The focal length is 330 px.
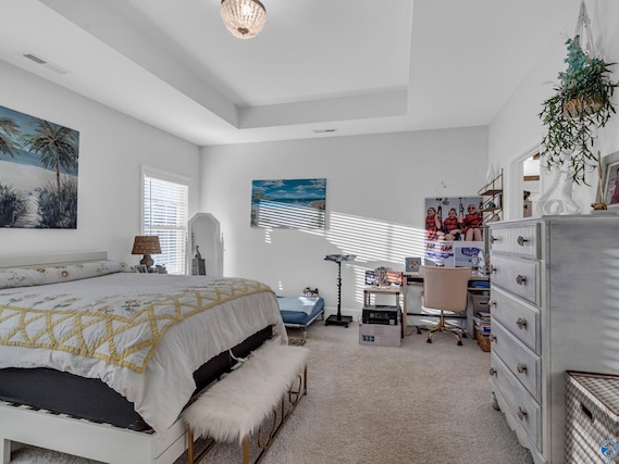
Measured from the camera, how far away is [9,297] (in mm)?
2118

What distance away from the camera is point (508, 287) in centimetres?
190

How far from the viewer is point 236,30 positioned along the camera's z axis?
2.27 m

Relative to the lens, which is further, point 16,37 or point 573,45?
point 16,37

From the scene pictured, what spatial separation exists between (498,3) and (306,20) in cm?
142

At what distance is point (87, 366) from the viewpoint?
5.33 ft

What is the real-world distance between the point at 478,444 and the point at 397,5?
309 cm

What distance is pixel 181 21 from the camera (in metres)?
2.72

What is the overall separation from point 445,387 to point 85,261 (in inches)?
146

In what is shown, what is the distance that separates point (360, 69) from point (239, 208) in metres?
2.90

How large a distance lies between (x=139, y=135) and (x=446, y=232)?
14.0 ft

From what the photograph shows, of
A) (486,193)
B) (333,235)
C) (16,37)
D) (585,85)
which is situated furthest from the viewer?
(333,235)

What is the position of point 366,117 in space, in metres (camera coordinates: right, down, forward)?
(0.72, -1.43, 4.09)

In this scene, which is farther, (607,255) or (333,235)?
(333,235)

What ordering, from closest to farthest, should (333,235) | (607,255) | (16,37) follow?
(607,255)
(16,37)
(333,235)

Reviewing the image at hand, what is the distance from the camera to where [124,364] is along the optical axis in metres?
1.54

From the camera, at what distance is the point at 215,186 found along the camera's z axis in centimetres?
553

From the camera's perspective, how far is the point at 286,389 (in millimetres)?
2019

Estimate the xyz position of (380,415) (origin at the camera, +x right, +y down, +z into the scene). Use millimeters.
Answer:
(494, 1277, 2260)

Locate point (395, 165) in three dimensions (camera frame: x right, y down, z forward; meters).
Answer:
(1.24, -0.96, 4.68)

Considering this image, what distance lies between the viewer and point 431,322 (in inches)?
176

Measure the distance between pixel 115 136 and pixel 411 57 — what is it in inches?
135

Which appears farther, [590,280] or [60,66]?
[60,66]
